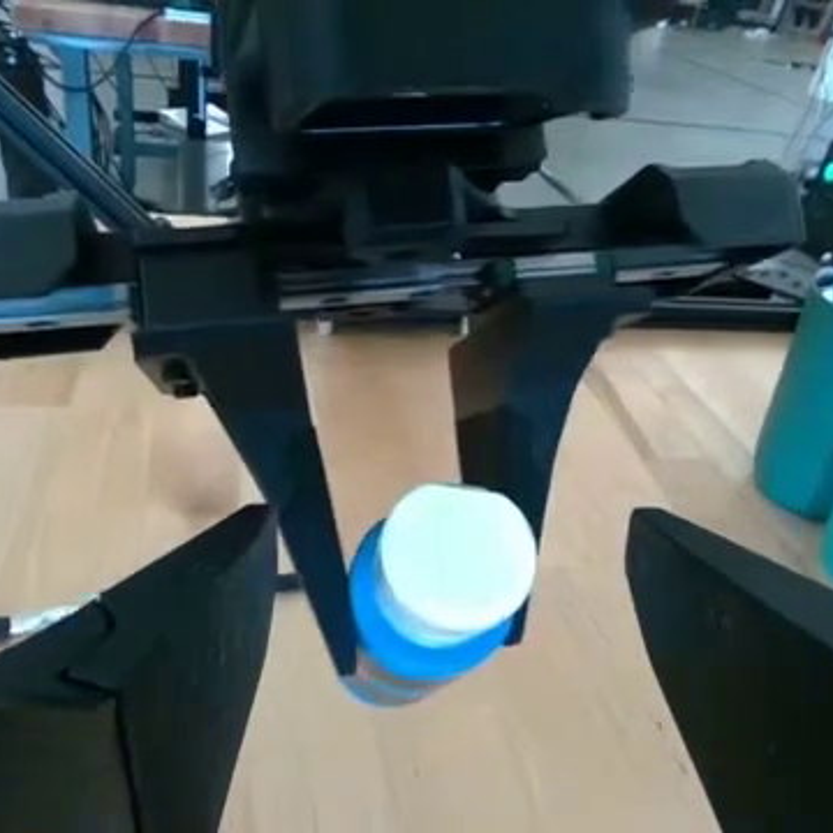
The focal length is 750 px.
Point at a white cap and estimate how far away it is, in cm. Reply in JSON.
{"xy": [456, 544], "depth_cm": 12.7}
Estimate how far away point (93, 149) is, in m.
1.630
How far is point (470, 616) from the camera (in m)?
0.123
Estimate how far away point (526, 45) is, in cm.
9.7
